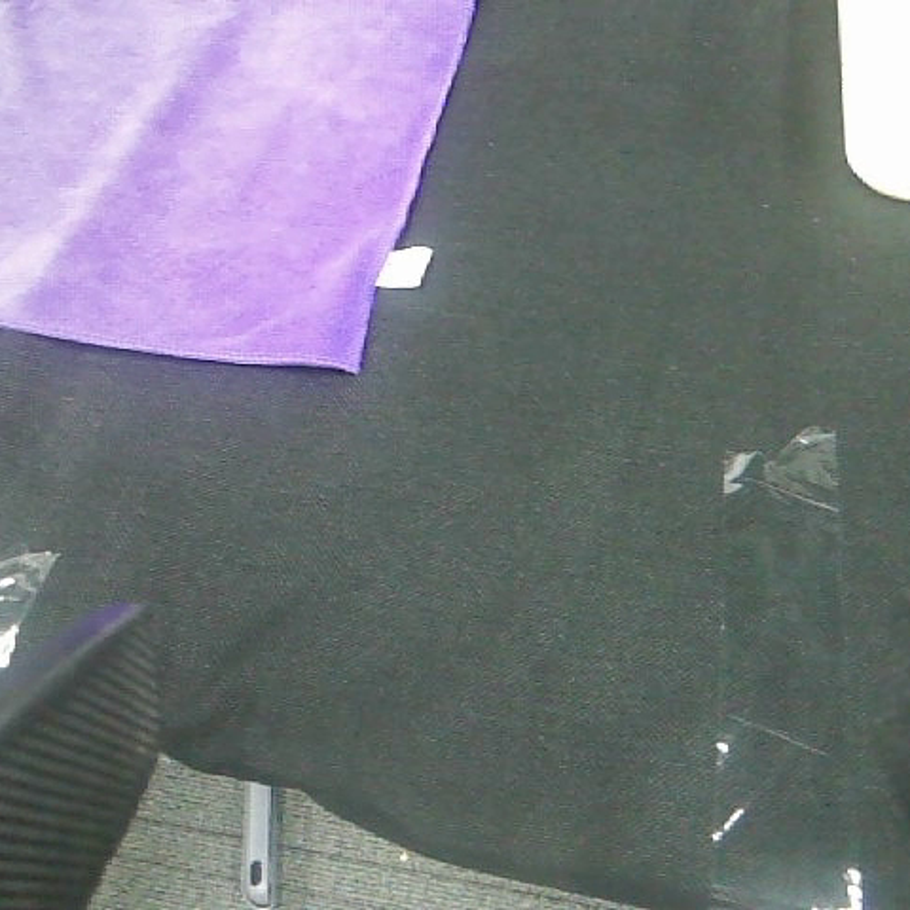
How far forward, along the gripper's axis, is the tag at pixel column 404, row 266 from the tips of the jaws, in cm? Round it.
34 centimetres along the approach axis.

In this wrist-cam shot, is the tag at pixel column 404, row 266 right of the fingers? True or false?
false

